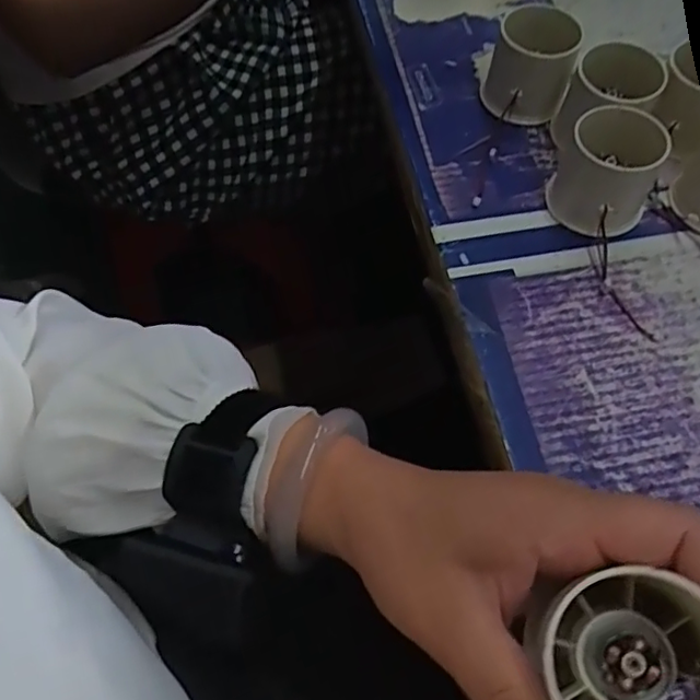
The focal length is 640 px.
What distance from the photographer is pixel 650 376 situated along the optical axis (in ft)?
1.083

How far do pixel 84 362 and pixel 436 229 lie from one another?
8.26 inches

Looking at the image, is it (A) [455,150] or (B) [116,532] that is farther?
(A) [455,150]

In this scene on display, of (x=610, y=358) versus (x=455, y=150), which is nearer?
(x=610, y=358)

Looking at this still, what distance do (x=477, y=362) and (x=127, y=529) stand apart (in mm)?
190

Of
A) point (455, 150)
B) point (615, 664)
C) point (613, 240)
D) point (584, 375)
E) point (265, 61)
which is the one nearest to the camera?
point (615, 664)

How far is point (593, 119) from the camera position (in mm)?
360

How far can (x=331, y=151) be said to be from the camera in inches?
24.86

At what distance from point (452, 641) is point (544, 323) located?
0.199 m

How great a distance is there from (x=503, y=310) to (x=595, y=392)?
64 mm

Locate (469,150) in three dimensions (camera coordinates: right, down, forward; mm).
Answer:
(77, -129, 410)

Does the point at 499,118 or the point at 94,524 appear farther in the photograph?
the point at 499,118

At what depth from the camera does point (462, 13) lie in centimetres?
47.7

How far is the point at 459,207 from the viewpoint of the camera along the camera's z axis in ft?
1.264

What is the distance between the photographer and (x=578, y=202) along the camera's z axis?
14.54 inches

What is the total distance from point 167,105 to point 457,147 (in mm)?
311

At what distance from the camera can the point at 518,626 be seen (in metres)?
0.196

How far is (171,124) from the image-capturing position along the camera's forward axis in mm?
585

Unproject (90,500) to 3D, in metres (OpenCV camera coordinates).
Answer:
(-0.114, 0.066, 0.280)

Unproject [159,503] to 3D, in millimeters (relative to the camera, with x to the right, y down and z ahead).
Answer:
(-83, 67, 277)

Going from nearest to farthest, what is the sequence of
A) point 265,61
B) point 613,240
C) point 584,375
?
point 584,375 < point 613,240 < point 265,61

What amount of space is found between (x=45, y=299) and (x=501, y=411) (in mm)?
233

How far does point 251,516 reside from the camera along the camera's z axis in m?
0.255
